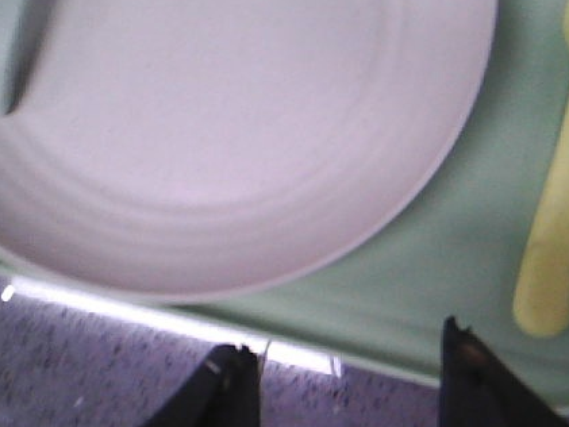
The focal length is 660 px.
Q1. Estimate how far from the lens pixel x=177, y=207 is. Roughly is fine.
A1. 263 mm

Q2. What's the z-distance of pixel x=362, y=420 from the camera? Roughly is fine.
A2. 257 mm

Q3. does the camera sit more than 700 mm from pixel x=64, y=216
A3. no

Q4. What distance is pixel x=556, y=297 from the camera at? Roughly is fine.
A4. 241 mm

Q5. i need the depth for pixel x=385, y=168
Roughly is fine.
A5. 241 mm

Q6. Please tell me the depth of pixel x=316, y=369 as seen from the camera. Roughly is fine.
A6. 259 mm

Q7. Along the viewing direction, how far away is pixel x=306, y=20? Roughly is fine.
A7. 257 mm

